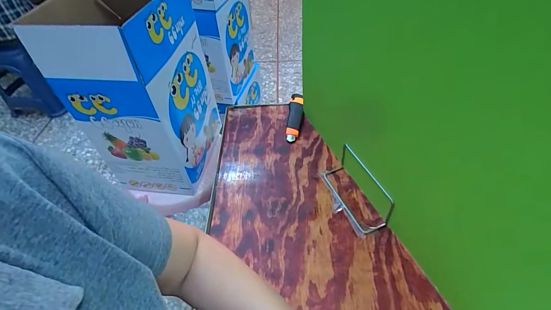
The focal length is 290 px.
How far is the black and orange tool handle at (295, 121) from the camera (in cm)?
71.6
